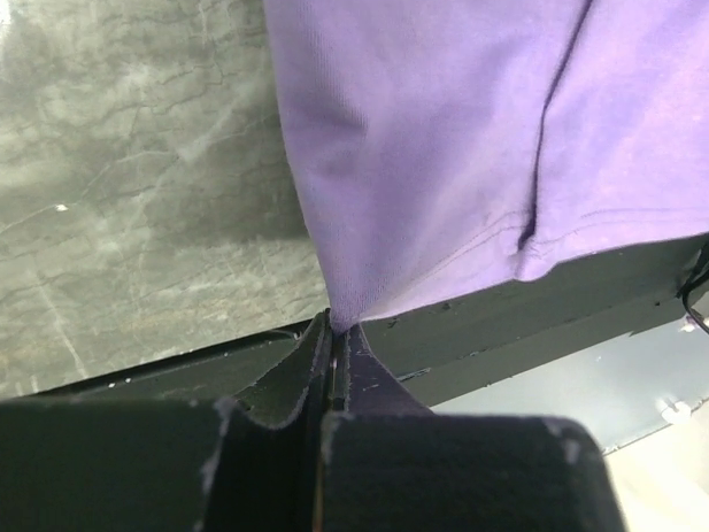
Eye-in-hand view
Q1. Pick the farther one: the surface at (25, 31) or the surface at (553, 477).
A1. The surface at (25, 31)

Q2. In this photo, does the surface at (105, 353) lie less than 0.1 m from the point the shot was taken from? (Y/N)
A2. N

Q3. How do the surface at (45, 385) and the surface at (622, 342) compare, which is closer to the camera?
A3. The surface at (45, 385)

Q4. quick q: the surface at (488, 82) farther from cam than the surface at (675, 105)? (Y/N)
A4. N

